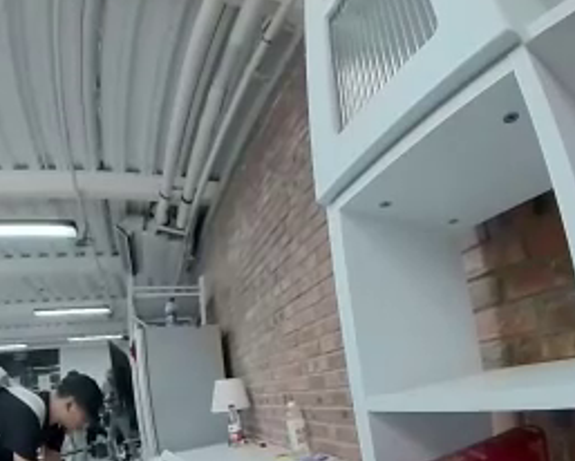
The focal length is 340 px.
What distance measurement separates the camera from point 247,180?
214.6cm

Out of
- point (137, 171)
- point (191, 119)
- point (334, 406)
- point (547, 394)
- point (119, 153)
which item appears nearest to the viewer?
point (547, 394)

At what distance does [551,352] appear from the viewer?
1.232ft

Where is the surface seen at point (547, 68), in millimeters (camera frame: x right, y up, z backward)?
(190, 146, -217)

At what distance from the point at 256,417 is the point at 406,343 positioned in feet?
5.547

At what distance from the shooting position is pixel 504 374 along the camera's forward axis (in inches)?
11.61

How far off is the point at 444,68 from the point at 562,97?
0.100m

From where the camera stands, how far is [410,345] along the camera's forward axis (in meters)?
0.383

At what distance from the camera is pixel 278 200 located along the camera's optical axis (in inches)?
62.45

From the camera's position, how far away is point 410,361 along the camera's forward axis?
0.373 meters

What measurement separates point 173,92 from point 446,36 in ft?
8.017

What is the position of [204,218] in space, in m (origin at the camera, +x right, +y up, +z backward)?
(-0.822, 0.132, -3.590)

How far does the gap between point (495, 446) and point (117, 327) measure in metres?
5.569

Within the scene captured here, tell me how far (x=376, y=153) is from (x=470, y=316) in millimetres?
291

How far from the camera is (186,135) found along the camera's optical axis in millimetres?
2719

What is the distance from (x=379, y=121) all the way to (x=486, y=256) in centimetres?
35.2

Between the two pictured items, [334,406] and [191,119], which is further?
[191,119]

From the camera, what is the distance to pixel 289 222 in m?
1.437

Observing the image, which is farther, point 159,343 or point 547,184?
point 159,343

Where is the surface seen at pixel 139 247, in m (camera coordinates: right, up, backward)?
(-1.628, -0.135, -3.900)

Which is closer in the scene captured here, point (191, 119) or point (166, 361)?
point (166, 361)

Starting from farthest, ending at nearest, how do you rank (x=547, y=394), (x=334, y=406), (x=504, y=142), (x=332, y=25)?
(x=334, y=406), (x=332, y=25), (x=504, y=142), (x=547, y=394)

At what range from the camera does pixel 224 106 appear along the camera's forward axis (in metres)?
2.045
